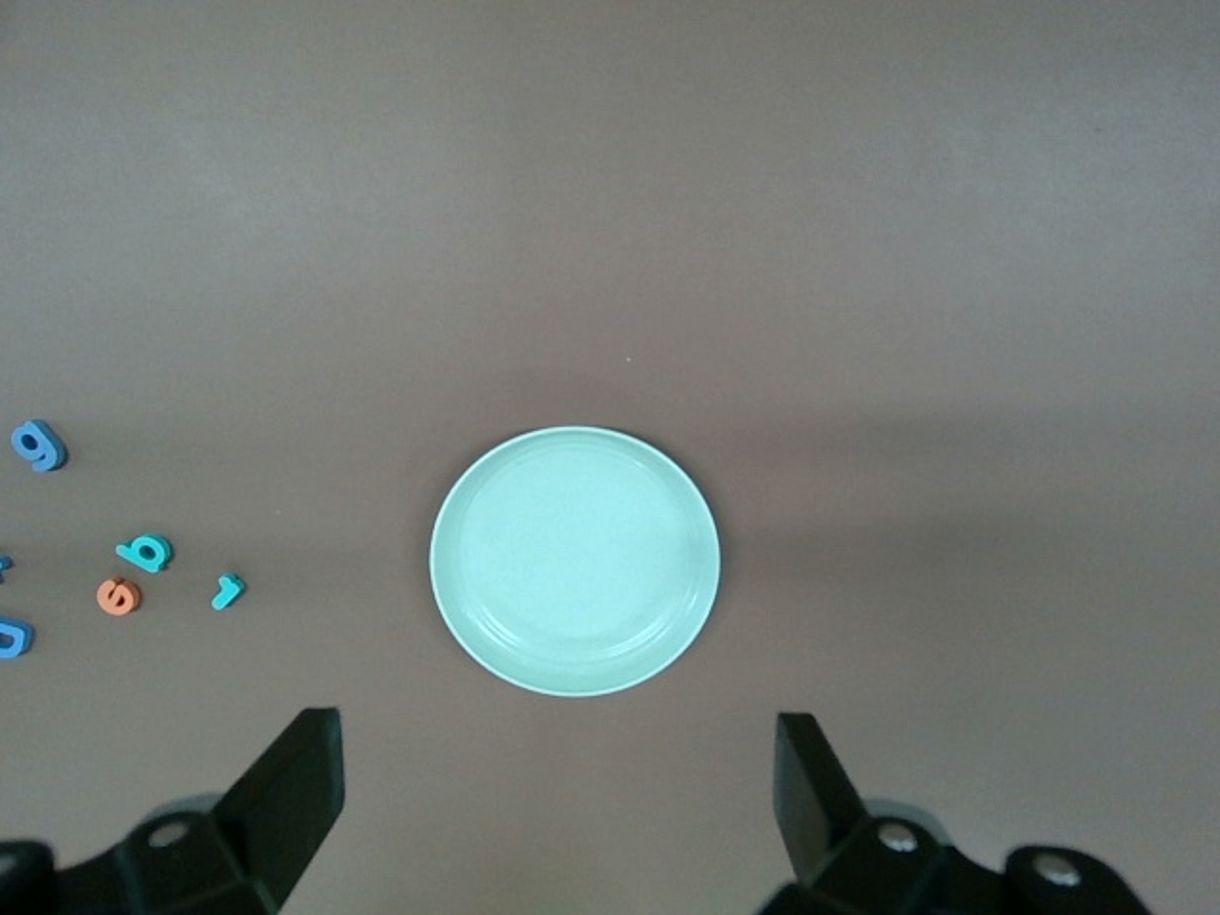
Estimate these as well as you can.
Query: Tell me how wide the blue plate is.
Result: 0.197 metres
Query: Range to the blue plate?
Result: 0.523 metres
